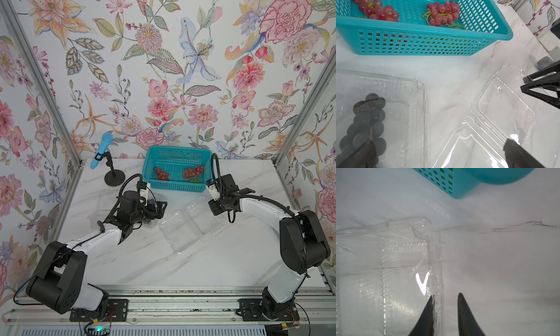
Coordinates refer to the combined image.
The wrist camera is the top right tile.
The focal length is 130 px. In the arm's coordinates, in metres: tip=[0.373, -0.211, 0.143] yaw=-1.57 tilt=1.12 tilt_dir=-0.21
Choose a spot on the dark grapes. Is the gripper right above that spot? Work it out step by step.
Dark grapes: pixel (369, 121)
Going straight down, the gripper lands at: (406, 160)
Error right in the picture ≈ -0.058 m
Error up in the picture ≈ 0.035 m
Picture right, in the arm's axes = (cos(yaw), sin(yaw)) = (cos(-1.57), sin(-1.57)) = (0.001, -1.000)
Picture up, in the arm's axes = (-sin(yaw), cos(yaw)) = (1.000, 0.001)
Move = error right * picture right + error up * picture up = -0.058 * (0.001, -1.000) + 0.035 * (1.000, 0.001) = (0.035, 0.058) m
New position = tip + move = (0.373, -0.211) + (0.035, 0.058) = (0.408, -0.153) m
Distance to move = sqrt(0.035^2 + 0.058^2) = 0.068 m
Lined up (within 0.02 m)? 0.068 >= 0.02, so no
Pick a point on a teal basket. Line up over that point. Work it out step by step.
Teal basket: pixel (416, 43)
Going straight down, the gripper lands at: (406, 160)
Error right in the picture ≈ -0.017 m (as if seen from straight overhead; perspective puts the point's pixel right of the landing spot)
Error up in the picture ≈ 0.164 m
Picture right, in the arm's axes = (cos(yaw), sin(yaw)) = (cos(-1.57), sin(-1.57)) = (0.001, -1.000)
Picture up, in the arm's axes = (-sin(yaw), cos(yaw)) = (1.000, 0.001)
Move = error right * picture right + error up * picture up = -0.017 * (0.001, -1.000) + 0.164 * (1.000, 0.001) = (0.164, 0.017) m
New position = tip + move = (0.373, -0.211) + (0.164, 0.017) = (0.537, -0.194) m
Distance to move = sqrt(0.164^2 + 0.017^2) = 0.165 m
Lined up to begin with (within 0.02 m)? 0.165 >= 0.02, so no
